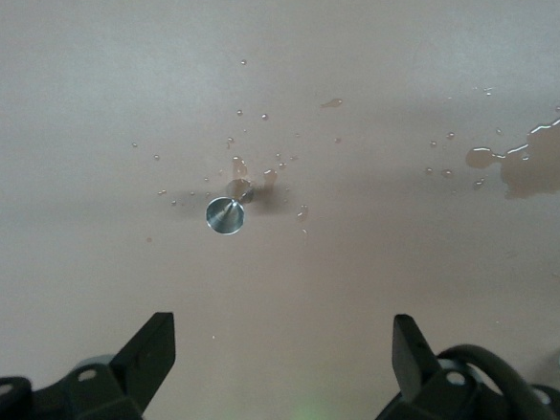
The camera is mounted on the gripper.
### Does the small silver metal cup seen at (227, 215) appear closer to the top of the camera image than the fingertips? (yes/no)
Yes

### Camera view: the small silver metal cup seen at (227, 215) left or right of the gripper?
left

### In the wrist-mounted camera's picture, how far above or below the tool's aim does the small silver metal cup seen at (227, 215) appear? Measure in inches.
up by 0.4

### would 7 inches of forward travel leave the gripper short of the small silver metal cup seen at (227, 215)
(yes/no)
Yes

